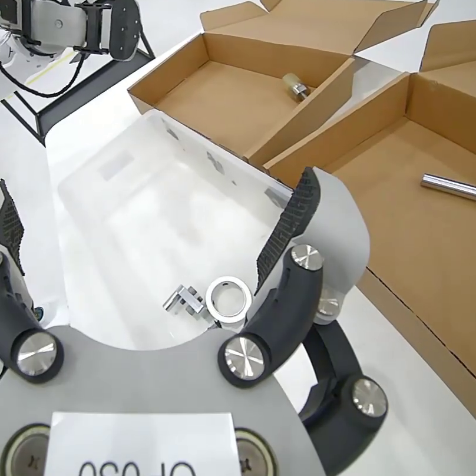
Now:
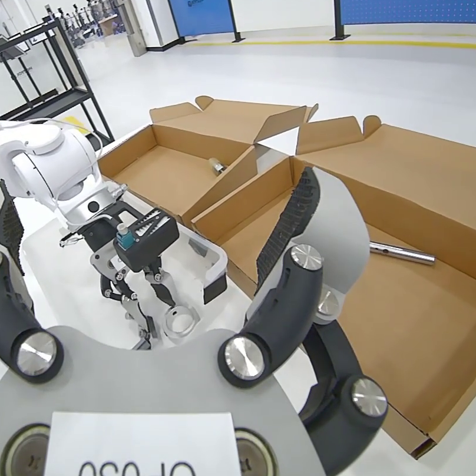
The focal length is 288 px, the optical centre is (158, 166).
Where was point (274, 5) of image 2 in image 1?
out of view
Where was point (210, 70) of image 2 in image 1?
out of view
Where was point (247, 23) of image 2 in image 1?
out of view
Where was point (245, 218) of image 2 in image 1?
[335, 160]
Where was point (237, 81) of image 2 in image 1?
out of view
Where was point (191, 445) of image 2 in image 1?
on the gripper
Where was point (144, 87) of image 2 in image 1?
out of view
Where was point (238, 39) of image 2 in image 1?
out of view
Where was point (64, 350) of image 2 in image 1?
on the gripper
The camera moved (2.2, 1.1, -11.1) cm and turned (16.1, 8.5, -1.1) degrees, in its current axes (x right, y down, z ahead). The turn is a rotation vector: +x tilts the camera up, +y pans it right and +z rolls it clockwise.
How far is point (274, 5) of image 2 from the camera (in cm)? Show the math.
Same point in image 1: out of view, so can't triangulate
Depth by eye ≈ 318.7 cm
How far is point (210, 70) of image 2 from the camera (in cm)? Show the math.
Same point in image 1: out of view, so can't triangulate
Depth by eye ≈ 318.4 cm
